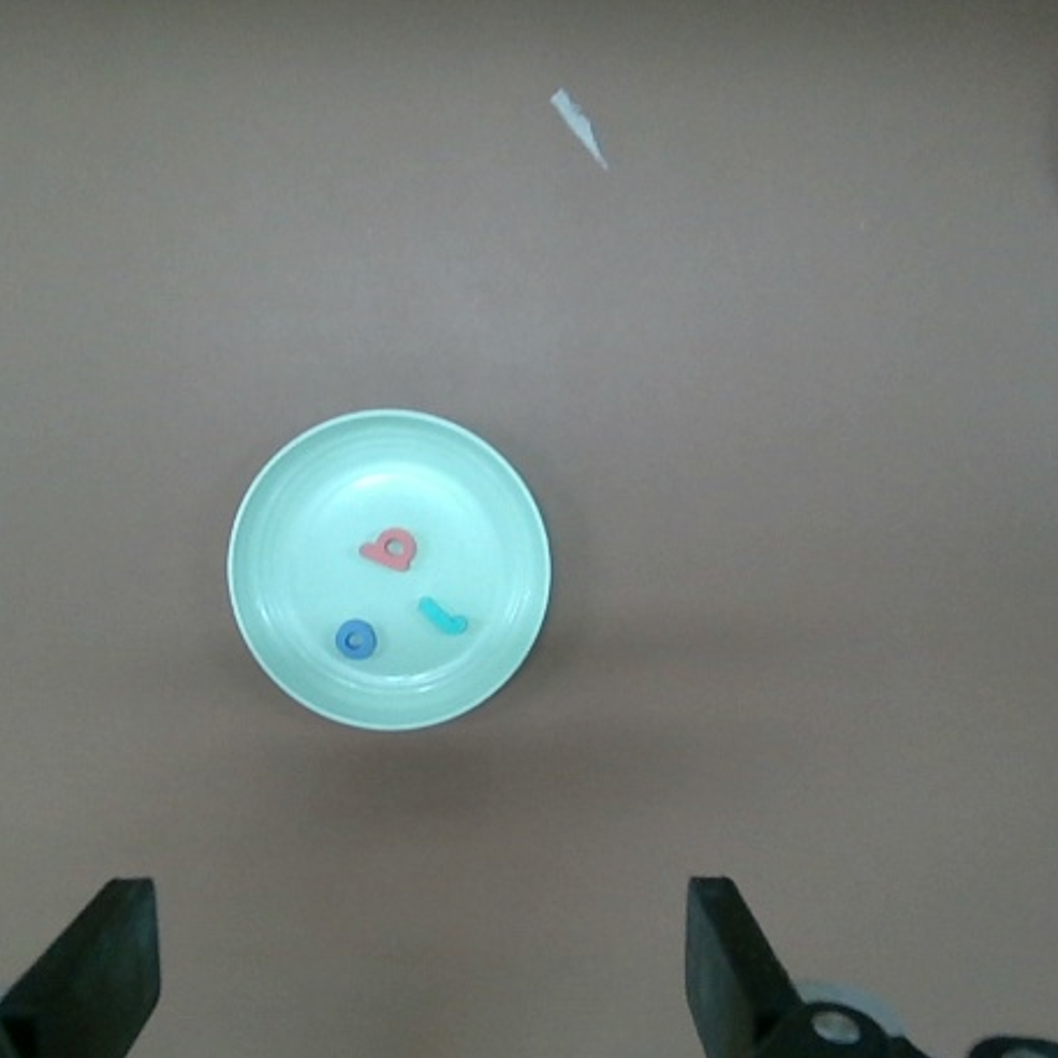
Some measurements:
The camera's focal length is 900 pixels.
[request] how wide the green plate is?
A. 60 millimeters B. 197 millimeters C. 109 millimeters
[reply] B
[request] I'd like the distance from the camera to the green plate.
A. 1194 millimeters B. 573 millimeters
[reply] B
